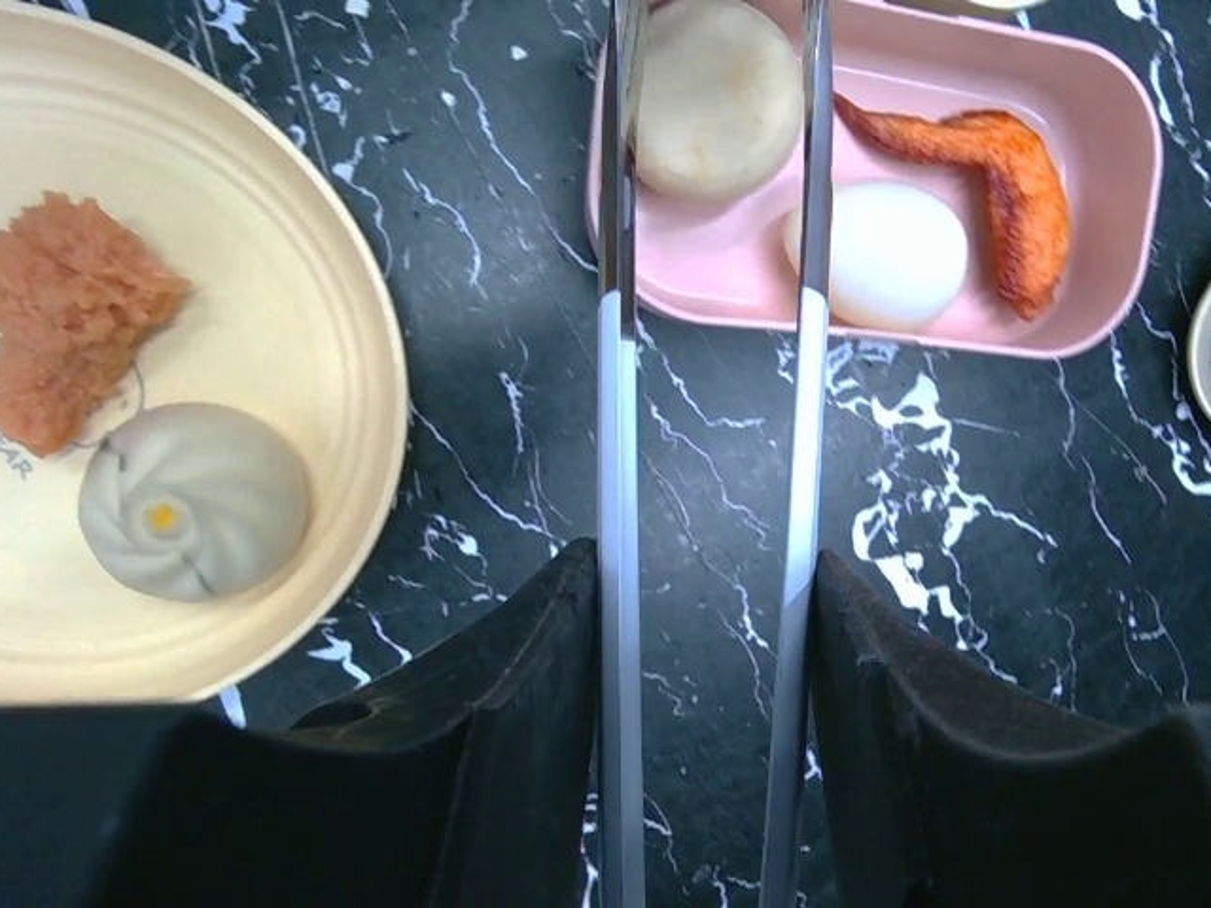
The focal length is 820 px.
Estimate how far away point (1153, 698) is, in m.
0.364
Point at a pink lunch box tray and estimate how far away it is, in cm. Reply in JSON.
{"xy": [924, 65], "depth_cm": 27.7}
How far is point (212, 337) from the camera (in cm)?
24.7
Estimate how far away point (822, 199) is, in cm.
14.1
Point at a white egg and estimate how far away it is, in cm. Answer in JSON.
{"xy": [901, 246], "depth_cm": 25.0}
